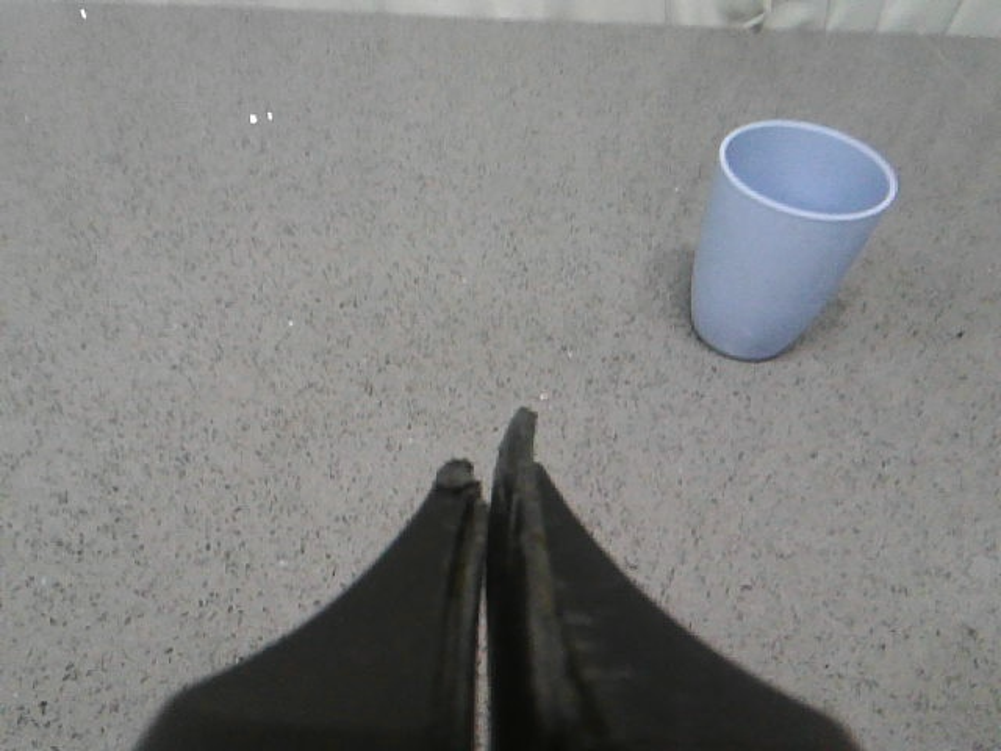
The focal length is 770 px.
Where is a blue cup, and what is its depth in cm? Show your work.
Position in the image: (801, 194)
Opposite edges: (702, 339), (834, 130)
Apparent size = √((834 - 702)² + (339 - 130)²) = 247 px
Actual size ≈ 12.0 cm
Distance = focal length · actual size / apparent size = 770 · 12.0 / 247 = 37.4 cm
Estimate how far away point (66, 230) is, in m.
0.45
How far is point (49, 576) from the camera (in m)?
0.30
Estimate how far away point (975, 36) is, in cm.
71.6
